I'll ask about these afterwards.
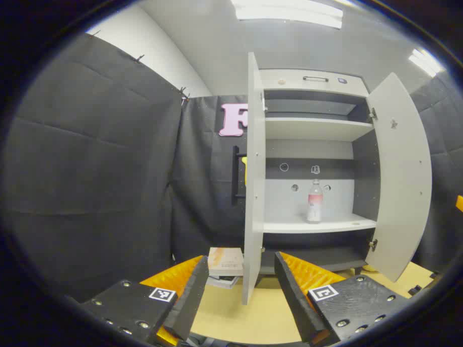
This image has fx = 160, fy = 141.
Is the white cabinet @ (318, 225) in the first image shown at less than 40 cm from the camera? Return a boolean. false
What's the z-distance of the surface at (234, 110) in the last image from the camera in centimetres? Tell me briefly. Depth: 137.6 cm.
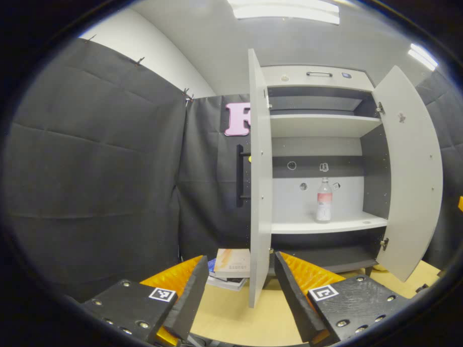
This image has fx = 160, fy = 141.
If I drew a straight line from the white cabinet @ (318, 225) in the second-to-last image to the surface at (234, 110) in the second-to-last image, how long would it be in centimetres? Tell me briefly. That's roughly 125.2 cm.
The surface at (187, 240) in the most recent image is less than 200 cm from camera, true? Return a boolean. true
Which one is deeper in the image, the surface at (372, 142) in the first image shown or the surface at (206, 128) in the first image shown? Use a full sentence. I think the surface at (206, 128) in the first image shown.
